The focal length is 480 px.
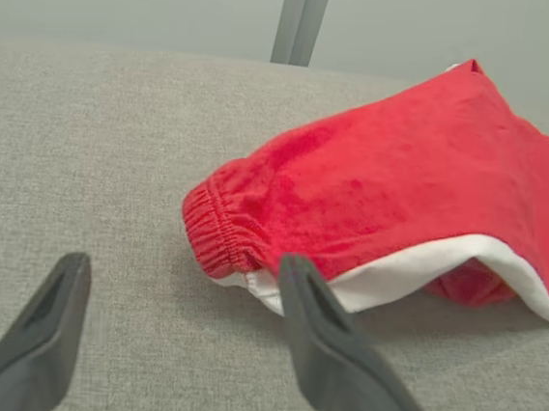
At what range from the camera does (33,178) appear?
236 mm

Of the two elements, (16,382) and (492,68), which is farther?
(492,68)

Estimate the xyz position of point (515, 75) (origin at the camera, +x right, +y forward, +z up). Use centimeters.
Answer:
(39.9, 90.9, 21.7)

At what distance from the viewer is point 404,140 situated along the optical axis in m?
0.228

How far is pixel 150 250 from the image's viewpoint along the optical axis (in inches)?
8.57

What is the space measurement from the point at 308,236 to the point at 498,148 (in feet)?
0.335

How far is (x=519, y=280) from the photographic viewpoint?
0.656 feet

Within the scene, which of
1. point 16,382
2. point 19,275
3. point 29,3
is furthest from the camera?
point 29,3

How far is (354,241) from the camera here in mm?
189

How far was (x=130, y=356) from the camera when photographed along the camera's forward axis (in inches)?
6.88

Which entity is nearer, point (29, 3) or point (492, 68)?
point (29, 3)

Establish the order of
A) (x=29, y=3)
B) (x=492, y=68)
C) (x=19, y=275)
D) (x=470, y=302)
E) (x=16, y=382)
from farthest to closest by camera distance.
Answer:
(x=492, y=68), (x=29, y=3), (x=470, y=302), (x=19, y=275), (x=16, y=382)

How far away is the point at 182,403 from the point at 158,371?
1.5cm

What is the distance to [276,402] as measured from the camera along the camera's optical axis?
0.589 feet

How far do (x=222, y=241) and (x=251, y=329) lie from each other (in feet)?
0.147

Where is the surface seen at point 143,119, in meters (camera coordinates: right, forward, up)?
(-0.087, 0.312, 0.059)

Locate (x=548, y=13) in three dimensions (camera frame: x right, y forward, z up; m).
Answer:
(0.420, 0.851, 0.299)

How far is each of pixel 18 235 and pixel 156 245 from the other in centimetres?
6.6

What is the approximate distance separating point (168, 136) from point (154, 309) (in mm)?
140

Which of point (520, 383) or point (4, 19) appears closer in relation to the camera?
point (520, 383)

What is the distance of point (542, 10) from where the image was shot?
84.8 cm

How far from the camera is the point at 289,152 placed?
0.218 m

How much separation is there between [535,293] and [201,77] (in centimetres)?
28.7
